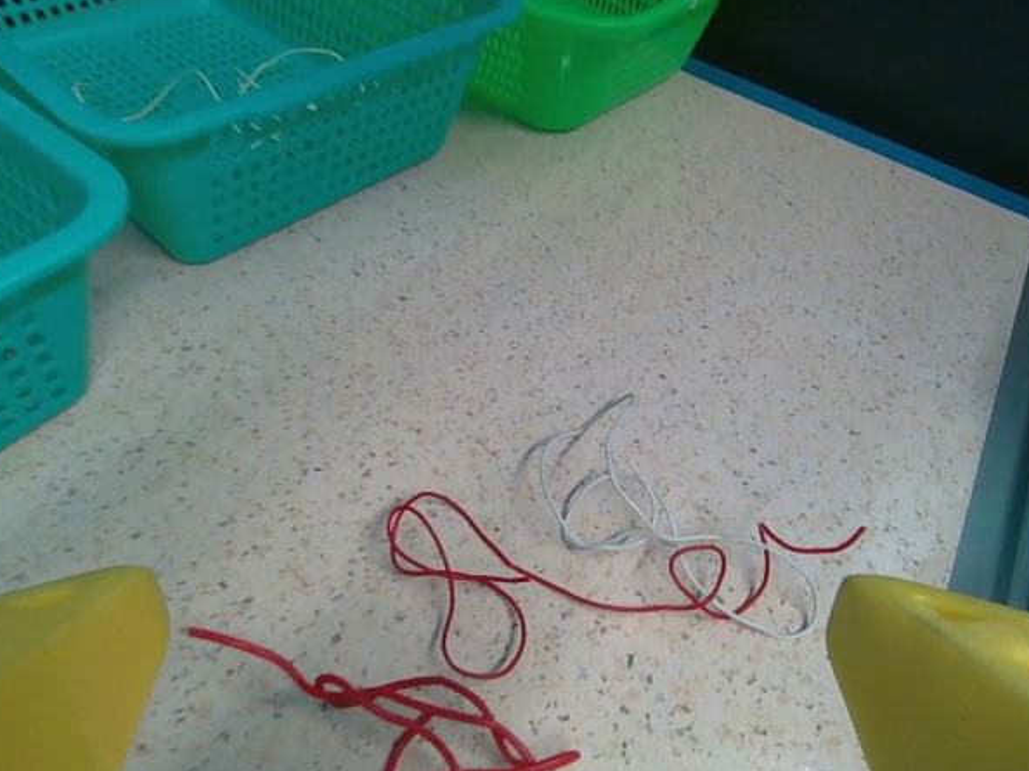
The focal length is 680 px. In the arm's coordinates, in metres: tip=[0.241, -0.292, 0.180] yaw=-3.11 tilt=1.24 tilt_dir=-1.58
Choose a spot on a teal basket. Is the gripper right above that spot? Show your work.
Teal basket: at (26, 203)
Going straight down, the gripper lands: below the picture
Error right in the picture ≈ -0.181 m
Error up in the picture ≈ 0.189 m
Picture right, in the arm's axes = (cos(yaw), sin(yaw)) = (cos(-3.11), sin(-3.11)) = (-1.000, -0.032)
Picture up, in the arm's axes = (-sin(yaw), cos(yaw)) = (0.032, -1.000)
Move = error right · picture right + error up · picture up = -0.181 · (-1.000, -0.032) + 0.189 · (0.032, -1.000) = (0.187, -0.183) m
Target = tip + move = (0.241, -0.292) + (0.187, -0.183) = (0.428, -0.475) m
Length of the move = √(0.187² + (-0.183)²) = 0.262 m
Lined up (within 0.02 m)? 0.262 ≥ 0.02, so no
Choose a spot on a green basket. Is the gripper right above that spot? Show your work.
Green basket: at (574, 73)
Going straight down, the gripper lands: below the picture
Error right in the picture ≈ 0.062 m
Error up in the picture ≈ 0.406 m
Picture right, in the arm's axes = (cos(yaw), sin(yaw)) = (cos(-3.11), sin(-3.11)) = (-1.000, -0.032)
Picture up, in the arm's axes = (-sin(yaw), cos(yaw)) = (0.032, -1.000)
Move = error right · picture right + error up · picture up = 0.062 · (-1.000, -0.032) + 0.406 · (0.032, -1.000) = (-0.049, -0.408) m
Target = tip + move = (0.241, -0.292) + (-0.049, -0.408) = (0.192, -0.700) m
Length of the move = √((-0.049)² + (-0.408)²) = 0.411 m
Lined up (within 0.02 m)? 0.411 ≥ 0.02, so no
